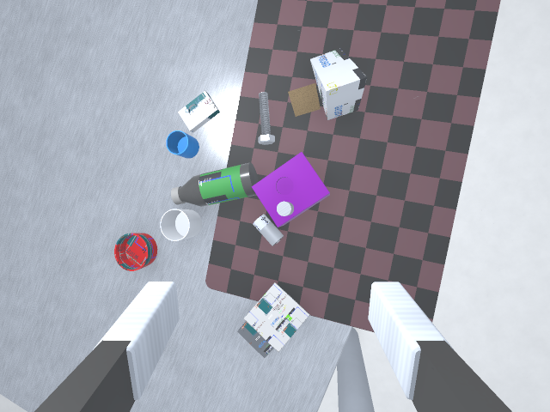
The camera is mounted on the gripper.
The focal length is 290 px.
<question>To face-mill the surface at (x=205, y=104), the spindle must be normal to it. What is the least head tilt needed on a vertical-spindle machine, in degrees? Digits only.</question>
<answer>1</answer>
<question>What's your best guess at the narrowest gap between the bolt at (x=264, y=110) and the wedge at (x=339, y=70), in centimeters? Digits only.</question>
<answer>8.3</answer>
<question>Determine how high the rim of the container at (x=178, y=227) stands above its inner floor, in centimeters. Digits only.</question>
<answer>4.4</answer>
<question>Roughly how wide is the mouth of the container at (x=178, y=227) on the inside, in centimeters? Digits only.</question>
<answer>5.1</answer>
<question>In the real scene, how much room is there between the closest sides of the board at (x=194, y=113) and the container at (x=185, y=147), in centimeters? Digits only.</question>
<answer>0.7</answer>
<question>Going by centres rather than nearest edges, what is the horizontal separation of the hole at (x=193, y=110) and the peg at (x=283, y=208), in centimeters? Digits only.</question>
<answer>24.7</answer>
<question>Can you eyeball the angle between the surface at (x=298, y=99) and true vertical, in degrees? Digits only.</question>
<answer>28</answer>
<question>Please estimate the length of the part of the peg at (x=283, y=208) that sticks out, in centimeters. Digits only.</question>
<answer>3.1</answer>
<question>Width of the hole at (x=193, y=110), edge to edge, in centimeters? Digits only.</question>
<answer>2.1</answer>
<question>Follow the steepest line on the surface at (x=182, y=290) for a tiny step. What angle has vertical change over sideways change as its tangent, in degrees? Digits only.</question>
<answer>0</answer>
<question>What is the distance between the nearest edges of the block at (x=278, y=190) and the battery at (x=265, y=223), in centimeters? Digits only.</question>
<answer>1.0</answer>
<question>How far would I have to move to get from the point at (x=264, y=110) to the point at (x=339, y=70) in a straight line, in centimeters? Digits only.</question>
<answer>13.7</answer>
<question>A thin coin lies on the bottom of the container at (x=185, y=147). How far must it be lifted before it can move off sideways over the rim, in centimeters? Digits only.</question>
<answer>3.4</answer>
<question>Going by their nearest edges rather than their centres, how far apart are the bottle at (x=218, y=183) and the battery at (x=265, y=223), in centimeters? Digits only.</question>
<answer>3.4</answer>
